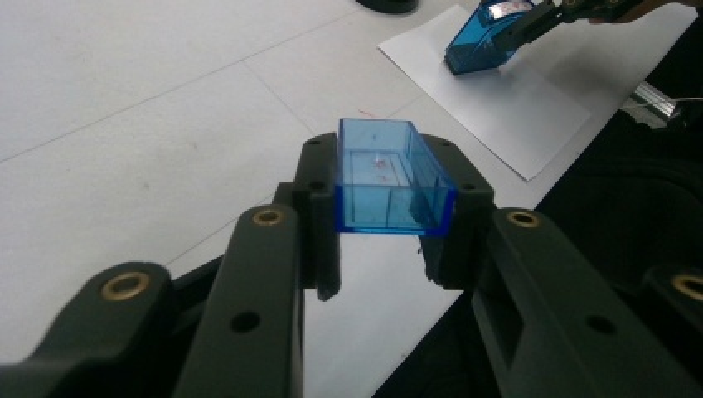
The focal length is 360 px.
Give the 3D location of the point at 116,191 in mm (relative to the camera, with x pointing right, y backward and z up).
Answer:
(-118, -179, 4)

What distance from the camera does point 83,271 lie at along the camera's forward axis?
0.523ft

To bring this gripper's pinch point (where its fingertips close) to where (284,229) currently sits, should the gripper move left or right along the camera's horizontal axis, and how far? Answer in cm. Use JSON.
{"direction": "left", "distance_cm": 1.8}

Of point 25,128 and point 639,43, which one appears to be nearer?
point 25,128

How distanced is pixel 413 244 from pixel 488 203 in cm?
12.1

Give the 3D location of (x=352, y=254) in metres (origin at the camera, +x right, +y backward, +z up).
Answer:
(0.000, -0.191, -0.029)

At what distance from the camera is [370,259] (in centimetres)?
19.2

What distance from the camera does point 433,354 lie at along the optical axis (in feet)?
0.588

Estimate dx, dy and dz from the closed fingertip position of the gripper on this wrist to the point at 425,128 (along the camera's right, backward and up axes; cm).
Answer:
(4.5, -13.7, 4.3)

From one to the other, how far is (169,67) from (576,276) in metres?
0.241

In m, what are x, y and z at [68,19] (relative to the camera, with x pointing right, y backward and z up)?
(-0.176, -0.223, 0.112)

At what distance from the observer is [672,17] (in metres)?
0.402

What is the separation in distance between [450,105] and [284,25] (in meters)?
0.134

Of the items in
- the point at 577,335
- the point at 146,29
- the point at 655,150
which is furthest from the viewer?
the point at 655,150

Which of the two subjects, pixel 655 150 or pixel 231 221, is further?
pixel 655 150

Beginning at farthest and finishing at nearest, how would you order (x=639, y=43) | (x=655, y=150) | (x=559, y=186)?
1. (x=639, y=43)
2. (x=655, y=150)
3. (x=559, y=186)

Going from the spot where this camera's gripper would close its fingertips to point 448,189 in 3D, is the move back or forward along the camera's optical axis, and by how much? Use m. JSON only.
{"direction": "back", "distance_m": 0.026}

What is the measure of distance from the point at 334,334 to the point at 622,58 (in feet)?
1.221

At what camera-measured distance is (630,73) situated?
0.331 m

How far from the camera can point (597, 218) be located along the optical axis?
25.5cm

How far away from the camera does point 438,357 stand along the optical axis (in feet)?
0.587

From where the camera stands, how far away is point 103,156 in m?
0.186

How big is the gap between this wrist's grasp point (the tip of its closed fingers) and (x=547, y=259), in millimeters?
55

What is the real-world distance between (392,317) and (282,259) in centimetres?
12.9

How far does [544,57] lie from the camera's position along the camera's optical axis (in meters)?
0.313

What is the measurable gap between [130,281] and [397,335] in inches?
5.52
